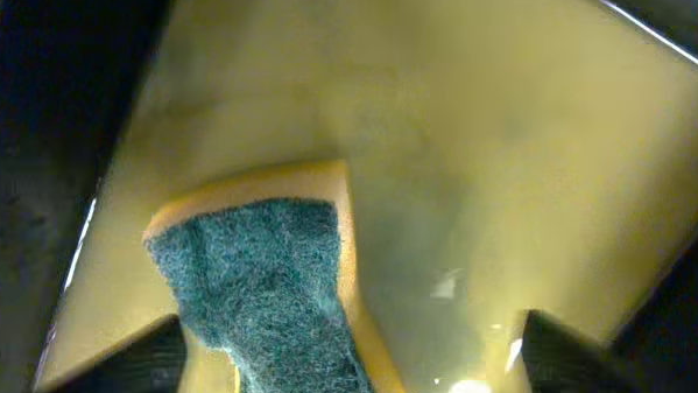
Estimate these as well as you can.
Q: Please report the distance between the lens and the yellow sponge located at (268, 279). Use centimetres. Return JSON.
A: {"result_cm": 9.1}
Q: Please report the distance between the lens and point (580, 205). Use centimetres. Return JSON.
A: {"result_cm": 11.5}
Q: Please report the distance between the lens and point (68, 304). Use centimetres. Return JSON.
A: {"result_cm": 12.1}
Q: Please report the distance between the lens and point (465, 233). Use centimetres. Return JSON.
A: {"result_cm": 11.7}
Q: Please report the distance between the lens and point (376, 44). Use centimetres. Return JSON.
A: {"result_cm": 10.3}
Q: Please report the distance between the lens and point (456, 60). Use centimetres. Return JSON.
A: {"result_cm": 10.4}
